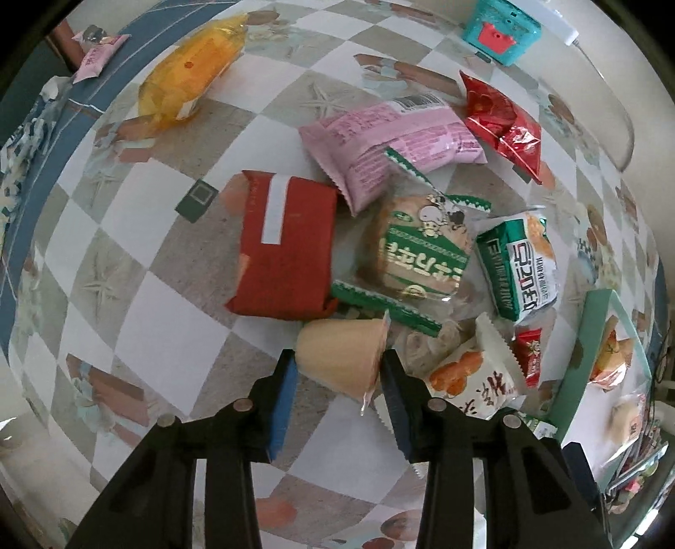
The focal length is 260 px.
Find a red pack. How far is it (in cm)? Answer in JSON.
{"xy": [289, 216], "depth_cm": 11.0}
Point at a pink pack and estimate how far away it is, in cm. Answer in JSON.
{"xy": [420, 126], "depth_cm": 10.9}
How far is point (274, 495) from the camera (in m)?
0.122
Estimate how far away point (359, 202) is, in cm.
11.8
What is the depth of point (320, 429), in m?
0.129
